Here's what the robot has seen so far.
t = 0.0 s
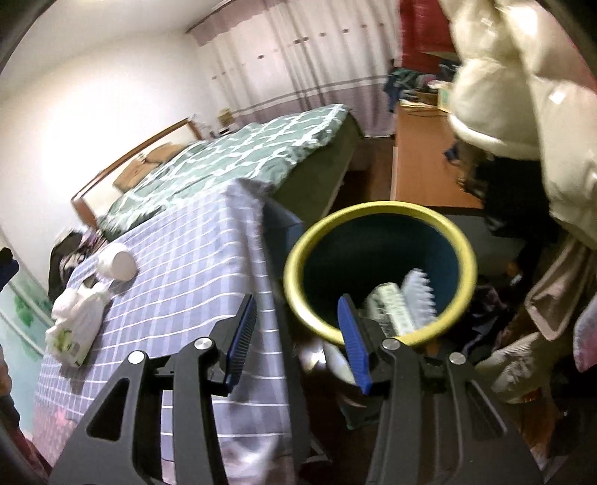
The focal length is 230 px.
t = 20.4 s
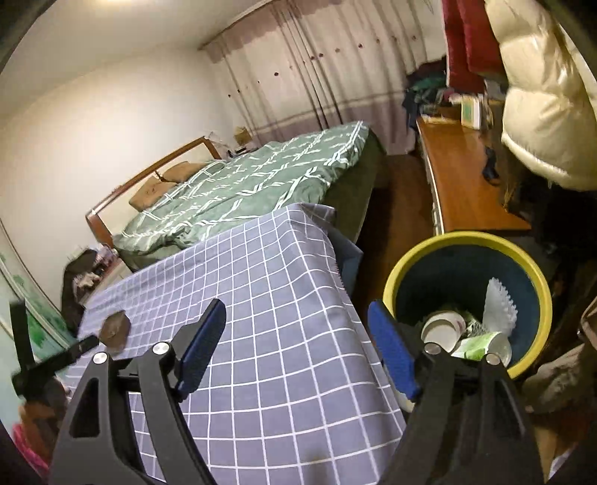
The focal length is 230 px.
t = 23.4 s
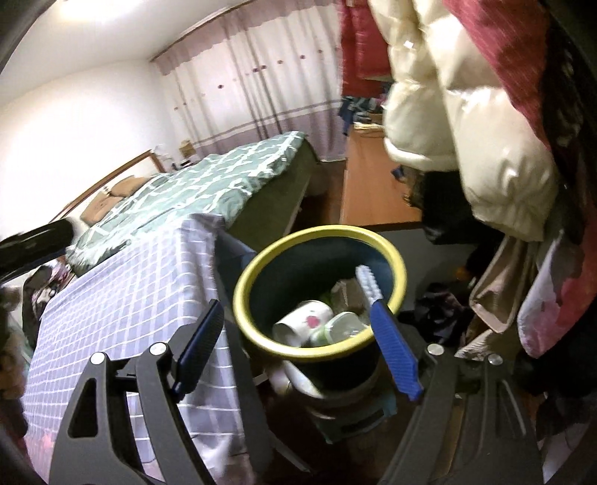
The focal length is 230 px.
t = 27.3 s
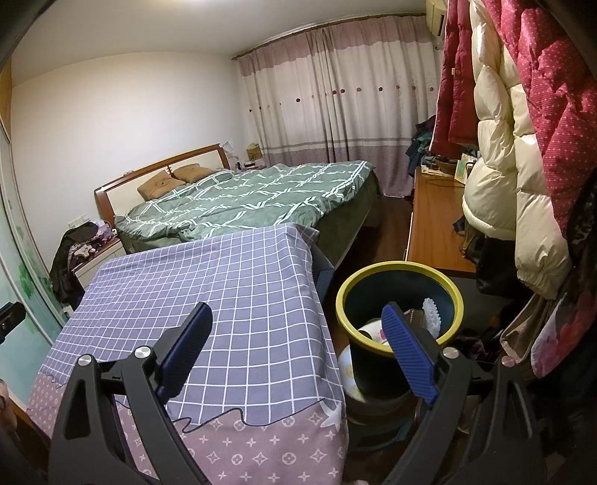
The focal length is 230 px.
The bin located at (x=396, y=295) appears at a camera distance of 46.4 cm.
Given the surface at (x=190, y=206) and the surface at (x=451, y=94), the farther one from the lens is the surface at (x=190, y=206).
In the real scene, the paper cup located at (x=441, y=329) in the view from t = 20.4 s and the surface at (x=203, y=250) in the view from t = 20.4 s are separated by 40.7 cm, point to point.
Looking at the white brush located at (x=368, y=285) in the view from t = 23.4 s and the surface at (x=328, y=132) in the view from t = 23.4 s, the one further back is the surface at (x=328, y=132) in the view from t = 23.4 s.
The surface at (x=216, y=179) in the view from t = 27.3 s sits 247.9 cm from the camera.
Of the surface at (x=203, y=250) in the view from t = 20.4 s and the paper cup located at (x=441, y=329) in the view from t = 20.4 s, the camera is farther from the surface at (x=203, y=250) in the view from t = 20.4 s.
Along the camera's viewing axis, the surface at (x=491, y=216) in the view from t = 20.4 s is 43.0 cm out.
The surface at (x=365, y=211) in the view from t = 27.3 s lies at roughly 180.4 cm from the camera.
